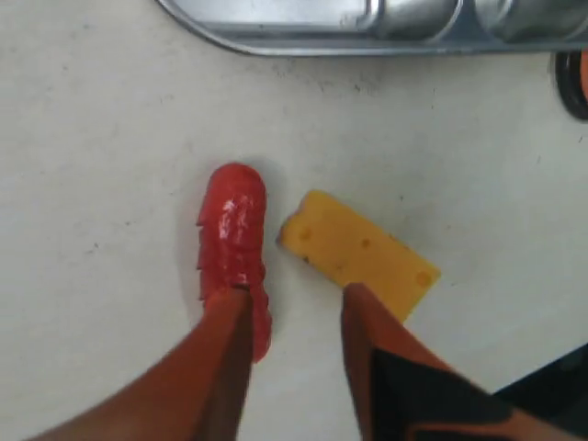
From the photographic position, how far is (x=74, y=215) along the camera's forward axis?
0.592 ft

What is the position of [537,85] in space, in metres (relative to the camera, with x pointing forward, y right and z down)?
(0.273, 0.146, -0.068)

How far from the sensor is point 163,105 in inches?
7.33

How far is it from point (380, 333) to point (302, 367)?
16.5 cm

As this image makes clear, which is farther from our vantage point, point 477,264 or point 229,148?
point 477,264

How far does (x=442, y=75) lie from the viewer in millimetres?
241

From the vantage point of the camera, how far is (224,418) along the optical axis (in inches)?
3.17

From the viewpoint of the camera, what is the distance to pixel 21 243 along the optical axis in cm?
17.5

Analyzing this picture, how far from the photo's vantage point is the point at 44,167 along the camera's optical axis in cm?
17.3

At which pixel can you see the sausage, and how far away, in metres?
(234, 230), 0.186 metres

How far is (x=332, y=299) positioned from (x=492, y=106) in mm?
143

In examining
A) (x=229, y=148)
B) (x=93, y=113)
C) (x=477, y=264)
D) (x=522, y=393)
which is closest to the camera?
(x=93, y=113)

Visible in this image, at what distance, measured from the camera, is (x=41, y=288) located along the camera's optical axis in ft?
0.593

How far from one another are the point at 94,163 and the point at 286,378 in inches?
5.68

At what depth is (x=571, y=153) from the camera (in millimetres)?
298

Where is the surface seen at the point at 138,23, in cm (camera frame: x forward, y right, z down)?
(17.7, -6.0, -6.9)

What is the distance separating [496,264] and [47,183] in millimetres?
253

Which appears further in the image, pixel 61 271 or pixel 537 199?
pixel 537 199
